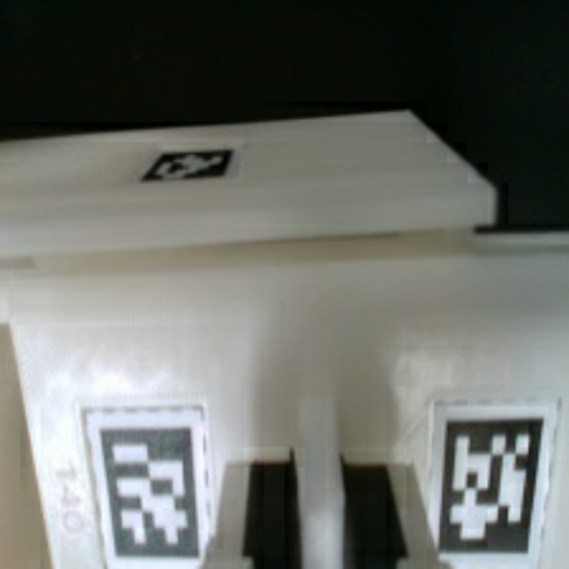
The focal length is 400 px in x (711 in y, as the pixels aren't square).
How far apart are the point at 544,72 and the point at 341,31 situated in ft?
0.21

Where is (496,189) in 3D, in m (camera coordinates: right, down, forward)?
(0.068, -0.017, 0.132)

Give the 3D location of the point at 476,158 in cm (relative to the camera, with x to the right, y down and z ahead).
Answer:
(6.1, -2.2, 13.0)

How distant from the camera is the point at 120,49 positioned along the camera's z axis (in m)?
0.12

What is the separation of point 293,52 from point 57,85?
75mm

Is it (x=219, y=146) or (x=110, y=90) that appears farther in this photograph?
(x=110, y=90)

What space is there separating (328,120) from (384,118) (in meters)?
0.02

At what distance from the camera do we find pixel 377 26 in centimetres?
12.3

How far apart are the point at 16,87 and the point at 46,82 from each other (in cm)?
1.0

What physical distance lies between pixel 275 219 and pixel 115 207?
0.03 metres

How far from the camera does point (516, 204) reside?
133 millimetres

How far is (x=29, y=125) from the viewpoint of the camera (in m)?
0.13

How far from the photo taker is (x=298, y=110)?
0.13 metres

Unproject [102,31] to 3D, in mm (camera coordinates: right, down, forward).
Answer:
(-57, -43, 124)

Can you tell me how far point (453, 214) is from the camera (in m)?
0.08

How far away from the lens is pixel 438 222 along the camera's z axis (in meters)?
0.08

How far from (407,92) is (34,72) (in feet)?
0.39

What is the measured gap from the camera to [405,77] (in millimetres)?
126

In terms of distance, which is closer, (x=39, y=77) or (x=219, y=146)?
(x=219, y=146)

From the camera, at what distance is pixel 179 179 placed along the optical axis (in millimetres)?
75

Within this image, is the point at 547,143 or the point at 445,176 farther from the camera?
the point at 547,143
